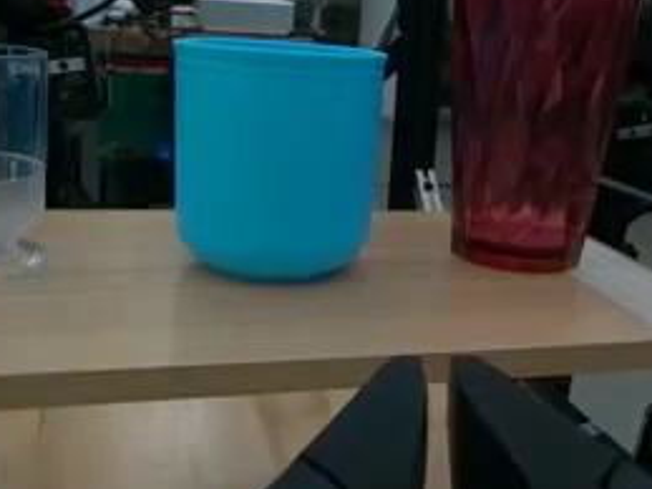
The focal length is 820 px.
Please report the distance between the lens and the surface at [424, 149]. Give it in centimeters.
The camera is 79.9 centimeters from the surface at [424, 149].
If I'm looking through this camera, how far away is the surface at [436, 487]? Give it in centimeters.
The depth is 44.3 centimeters.
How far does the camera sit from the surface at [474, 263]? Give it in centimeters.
37.4 centimeters from the camera.
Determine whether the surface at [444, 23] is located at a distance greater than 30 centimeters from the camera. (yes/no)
yes
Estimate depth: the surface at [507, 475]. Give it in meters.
Depth: 0.077 meters.
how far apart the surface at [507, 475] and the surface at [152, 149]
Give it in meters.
2.947 meters
